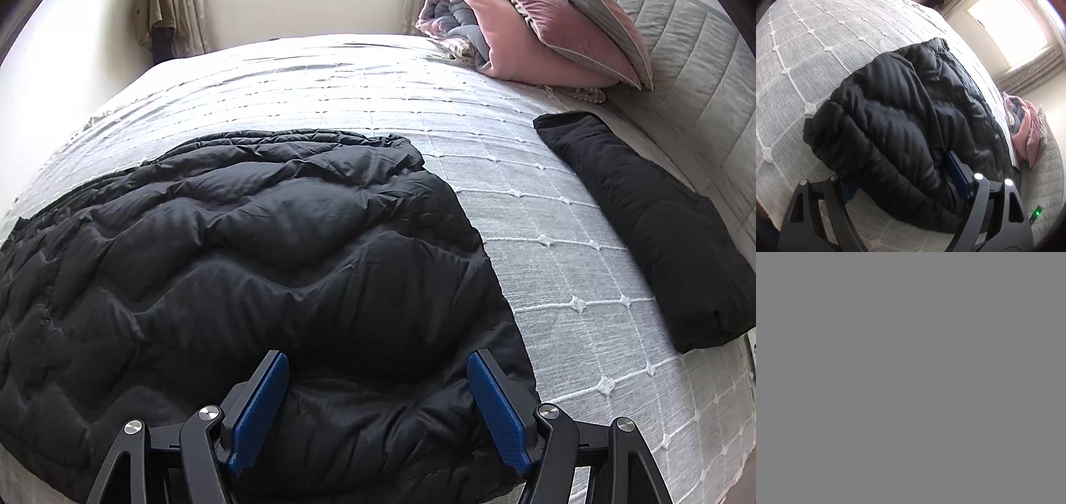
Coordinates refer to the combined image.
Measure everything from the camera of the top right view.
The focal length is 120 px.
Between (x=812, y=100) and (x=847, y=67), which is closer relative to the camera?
(x=812, y=100)

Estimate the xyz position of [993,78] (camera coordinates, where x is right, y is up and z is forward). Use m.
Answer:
(1.682, 0.858, 1.740)

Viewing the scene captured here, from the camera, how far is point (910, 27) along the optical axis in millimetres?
268

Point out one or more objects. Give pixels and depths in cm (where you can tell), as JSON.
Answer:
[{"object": "black puffer jacket", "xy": [901, 106], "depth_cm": 10.0}, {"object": "grey bedspread", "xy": [804, 58]}]

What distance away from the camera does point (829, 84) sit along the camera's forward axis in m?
0.102

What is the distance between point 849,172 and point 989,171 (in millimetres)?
181

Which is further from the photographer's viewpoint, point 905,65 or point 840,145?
point 905,65

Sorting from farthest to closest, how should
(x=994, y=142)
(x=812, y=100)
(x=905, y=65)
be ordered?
(x=994, y=142), (x=905, y=65), (x=812, y=100)

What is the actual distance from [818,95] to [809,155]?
0.194 feet

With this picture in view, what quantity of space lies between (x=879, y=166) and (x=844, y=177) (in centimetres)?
2.6

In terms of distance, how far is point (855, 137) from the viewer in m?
0.070

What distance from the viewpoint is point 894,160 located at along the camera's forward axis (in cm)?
8.1

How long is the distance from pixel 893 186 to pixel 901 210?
29 mm

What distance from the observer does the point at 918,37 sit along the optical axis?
266 mm

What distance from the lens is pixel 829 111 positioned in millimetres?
65

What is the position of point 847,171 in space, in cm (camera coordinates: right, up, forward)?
(-3.9, -3.3, 6.8)

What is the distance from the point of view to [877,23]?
0.185 metres

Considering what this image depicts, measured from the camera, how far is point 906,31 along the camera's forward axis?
24.1 cm
